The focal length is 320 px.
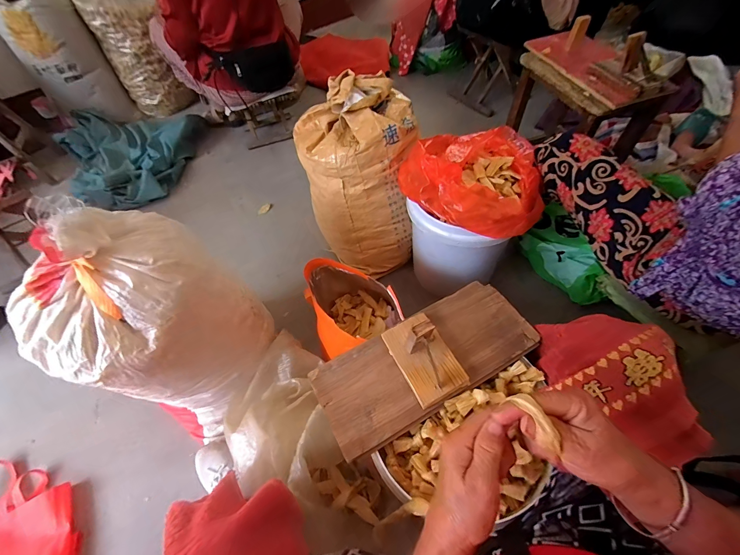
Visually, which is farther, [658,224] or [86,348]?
[658,224]

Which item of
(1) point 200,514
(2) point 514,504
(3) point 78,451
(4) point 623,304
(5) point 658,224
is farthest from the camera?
(3) point 78,451

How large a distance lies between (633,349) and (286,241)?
3.342 ft

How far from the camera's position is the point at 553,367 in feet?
1.70

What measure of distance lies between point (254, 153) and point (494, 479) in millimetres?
1677

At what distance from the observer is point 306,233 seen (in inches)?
45.60

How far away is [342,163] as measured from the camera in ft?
2.63

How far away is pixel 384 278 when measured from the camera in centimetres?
105.5

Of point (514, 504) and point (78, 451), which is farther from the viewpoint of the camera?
point (78, 451)

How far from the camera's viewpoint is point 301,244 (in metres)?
1.15

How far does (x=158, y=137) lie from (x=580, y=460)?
75.76 inches

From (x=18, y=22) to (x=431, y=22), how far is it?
187.6cm

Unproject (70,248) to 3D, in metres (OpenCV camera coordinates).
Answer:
(-0.430, -0.041, 0.465)

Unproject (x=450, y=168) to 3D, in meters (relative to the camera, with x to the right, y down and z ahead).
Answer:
(0.174, -0.235, 0.699)

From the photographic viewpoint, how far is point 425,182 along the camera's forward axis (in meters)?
0.72

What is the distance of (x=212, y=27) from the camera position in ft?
3.77

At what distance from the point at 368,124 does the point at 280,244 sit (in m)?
0.56

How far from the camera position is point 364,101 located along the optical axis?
775mm

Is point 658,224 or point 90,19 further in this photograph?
point 90,19

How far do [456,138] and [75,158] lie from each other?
6.117 feet

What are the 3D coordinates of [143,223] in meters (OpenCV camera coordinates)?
(-0.393, -0.094, 0.562)

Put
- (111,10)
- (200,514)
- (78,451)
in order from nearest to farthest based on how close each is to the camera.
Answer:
(200,514) → (78,451) → (111,10)

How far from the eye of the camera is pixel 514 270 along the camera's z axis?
102.6 centimetres
